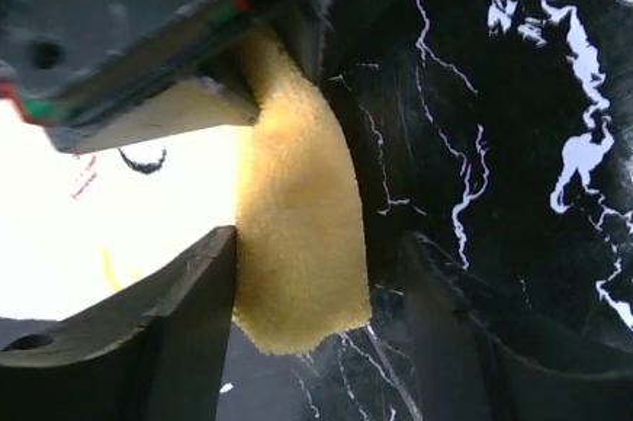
What's the grasp width for the plain yellow towel at (302, 286) in mm? Return JSON.
Answer: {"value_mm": 29}
Tell me how long the plain yellow towel at (302, 286) is, end to end. Report lengths in mm. Return JSON.
Answer: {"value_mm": 68}
